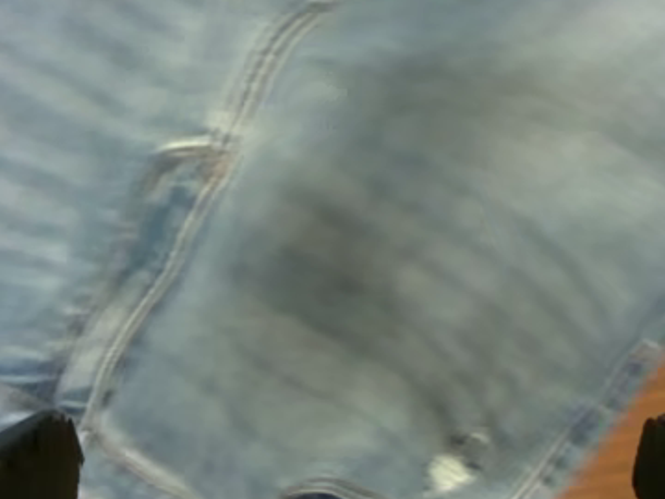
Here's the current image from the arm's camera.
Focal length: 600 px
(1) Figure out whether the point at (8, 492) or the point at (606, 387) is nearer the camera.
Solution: the point at (8, 492)
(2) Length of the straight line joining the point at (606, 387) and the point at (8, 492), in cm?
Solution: roughly 26.6 cm
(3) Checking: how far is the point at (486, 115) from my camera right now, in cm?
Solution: roughly 25.9 cm
